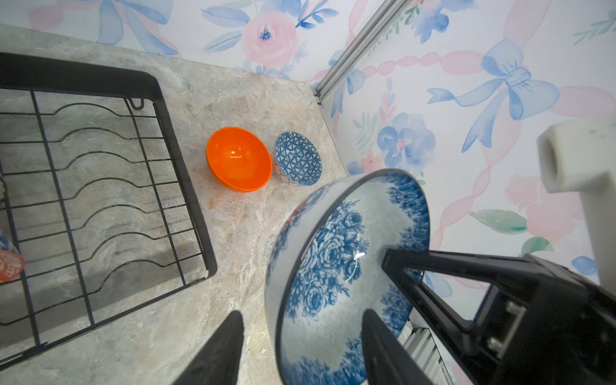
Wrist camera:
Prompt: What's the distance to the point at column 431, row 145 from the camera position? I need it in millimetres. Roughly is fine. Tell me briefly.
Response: 515 mm or so.

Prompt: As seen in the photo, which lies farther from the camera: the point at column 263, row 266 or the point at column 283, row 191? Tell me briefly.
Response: the point at column 283, row 191

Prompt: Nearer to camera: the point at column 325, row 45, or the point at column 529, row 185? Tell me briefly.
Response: The point at column 529, row 185.

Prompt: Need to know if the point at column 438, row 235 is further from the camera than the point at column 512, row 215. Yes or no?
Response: yes

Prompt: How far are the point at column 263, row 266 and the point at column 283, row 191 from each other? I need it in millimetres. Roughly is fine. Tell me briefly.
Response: Roughly 153 mm in a straight line.

